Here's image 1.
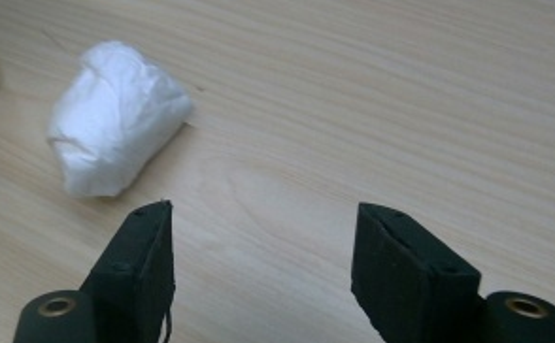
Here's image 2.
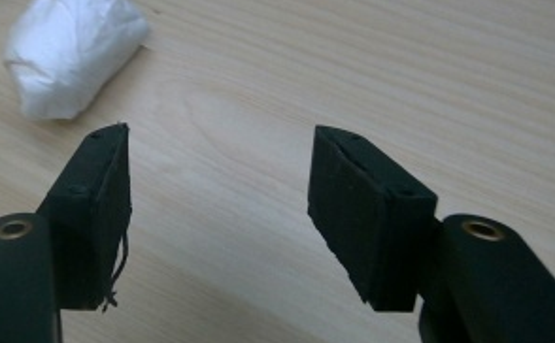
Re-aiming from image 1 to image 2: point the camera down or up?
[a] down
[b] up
[a]
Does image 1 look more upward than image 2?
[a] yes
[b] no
[a]
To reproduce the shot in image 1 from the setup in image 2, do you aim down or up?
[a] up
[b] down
[a]
